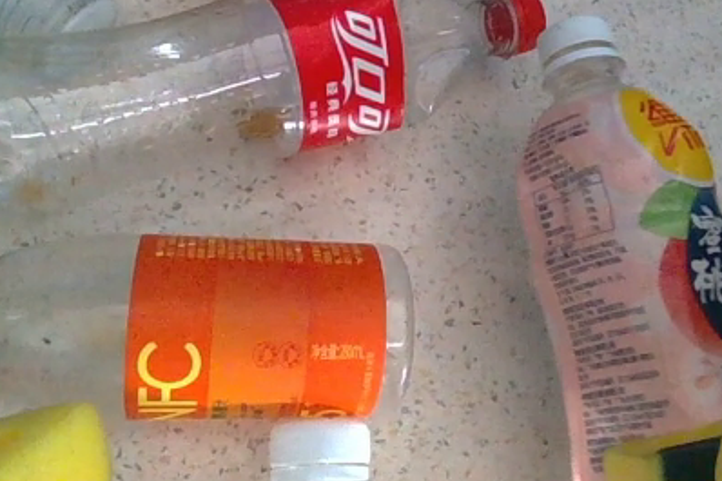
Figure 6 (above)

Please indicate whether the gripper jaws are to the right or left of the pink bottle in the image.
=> left
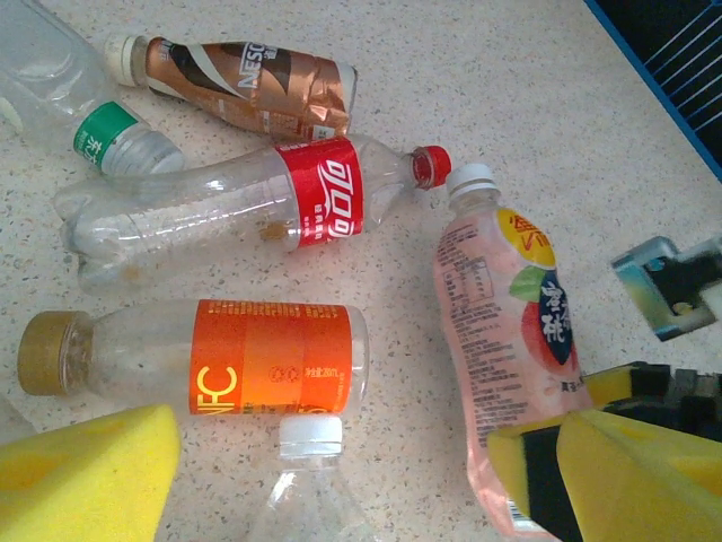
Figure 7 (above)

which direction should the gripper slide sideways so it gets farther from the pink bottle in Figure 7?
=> left
